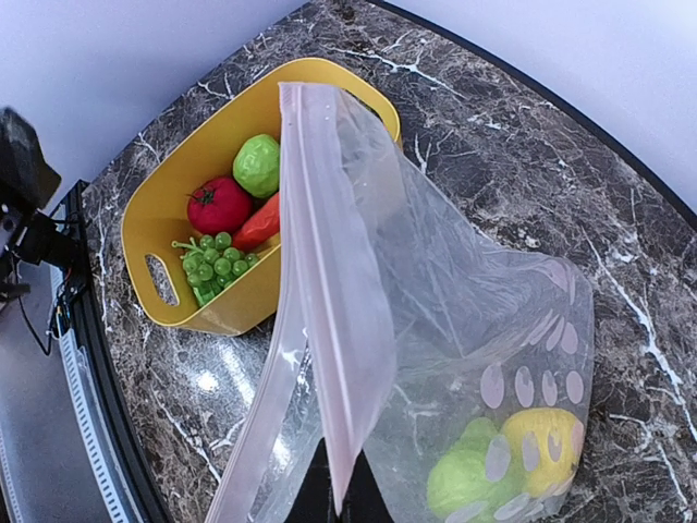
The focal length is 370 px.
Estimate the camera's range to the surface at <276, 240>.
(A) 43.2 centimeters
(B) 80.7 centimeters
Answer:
(A)
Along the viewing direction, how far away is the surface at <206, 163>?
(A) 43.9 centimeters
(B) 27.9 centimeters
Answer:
(A)
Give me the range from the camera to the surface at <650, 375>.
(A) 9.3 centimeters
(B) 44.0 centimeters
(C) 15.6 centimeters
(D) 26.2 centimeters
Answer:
(D)
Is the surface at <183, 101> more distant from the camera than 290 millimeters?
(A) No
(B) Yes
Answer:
(B)
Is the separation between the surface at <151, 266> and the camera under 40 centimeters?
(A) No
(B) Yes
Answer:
(A)
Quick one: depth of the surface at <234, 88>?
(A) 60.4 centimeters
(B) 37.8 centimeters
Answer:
(A)
